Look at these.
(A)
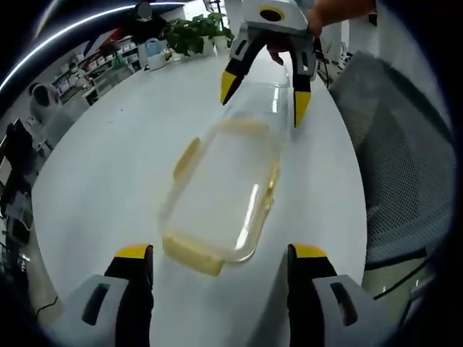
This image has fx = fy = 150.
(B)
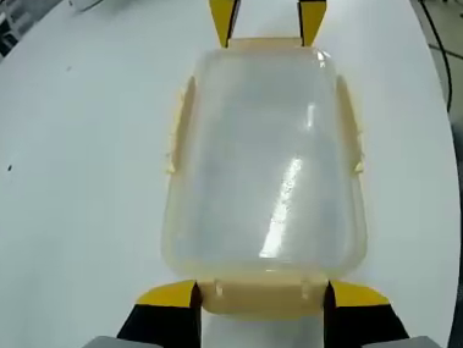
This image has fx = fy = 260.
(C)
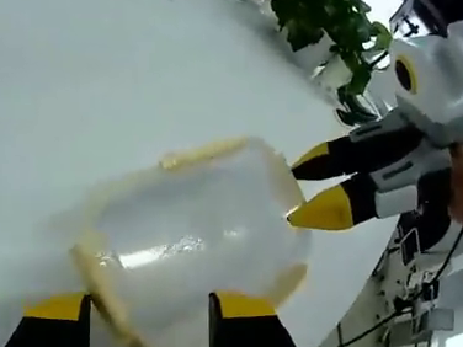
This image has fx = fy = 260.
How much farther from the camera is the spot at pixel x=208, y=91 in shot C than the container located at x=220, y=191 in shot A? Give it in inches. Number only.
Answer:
5.7
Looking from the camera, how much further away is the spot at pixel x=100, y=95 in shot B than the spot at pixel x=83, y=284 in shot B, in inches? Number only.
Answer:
4.6
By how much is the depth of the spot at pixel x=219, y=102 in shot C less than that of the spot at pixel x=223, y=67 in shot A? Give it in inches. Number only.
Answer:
5.1
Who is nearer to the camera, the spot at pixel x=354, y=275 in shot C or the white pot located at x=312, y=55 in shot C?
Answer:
spot at pixel x=354, y=275 in shot C
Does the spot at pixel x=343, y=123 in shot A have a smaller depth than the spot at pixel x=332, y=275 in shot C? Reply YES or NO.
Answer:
YES
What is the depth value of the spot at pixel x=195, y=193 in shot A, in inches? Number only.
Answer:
6.9
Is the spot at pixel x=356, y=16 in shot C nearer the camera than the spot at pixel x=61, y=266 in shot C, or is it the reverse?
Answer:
spot at pixel x=61, y=266 in shot C
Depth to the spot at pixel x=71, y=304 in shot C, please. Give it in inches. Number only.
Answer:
3.1
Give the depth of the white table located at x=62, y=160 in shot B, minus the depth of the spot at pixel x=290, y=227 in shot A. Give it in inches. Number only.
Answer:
6.0
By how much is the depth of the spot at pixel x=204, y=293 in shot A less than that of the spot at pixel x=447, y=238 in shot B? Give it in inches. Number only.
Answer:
2.4
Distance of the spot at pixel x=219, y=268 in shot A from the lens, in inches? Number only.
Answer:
4.9
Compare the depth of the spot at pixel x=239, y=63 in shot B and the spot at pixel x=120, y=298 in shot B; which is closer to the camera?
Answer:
spot at pixel x=120, y=298 in shot B
